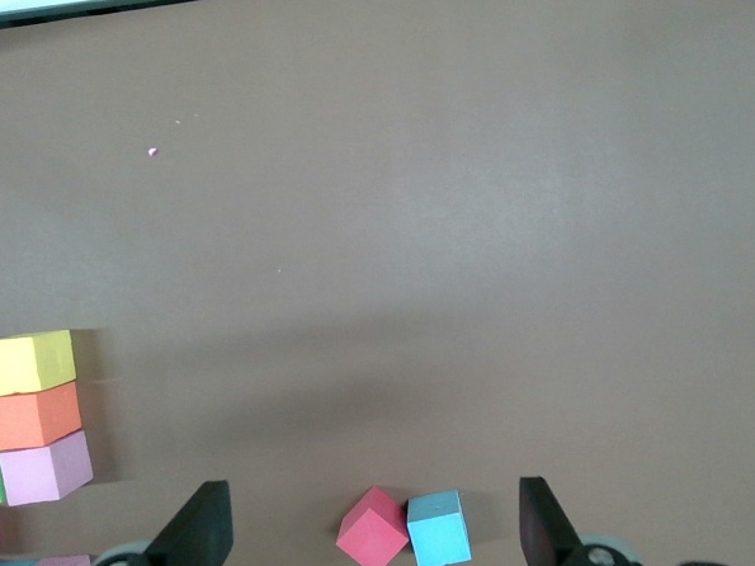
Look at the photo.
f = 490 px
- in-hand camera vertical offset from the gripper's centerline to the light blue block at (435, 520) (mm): 226 down
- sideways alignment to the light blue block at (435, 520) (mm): 44 right
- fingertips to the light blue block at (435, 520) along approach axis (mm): 364
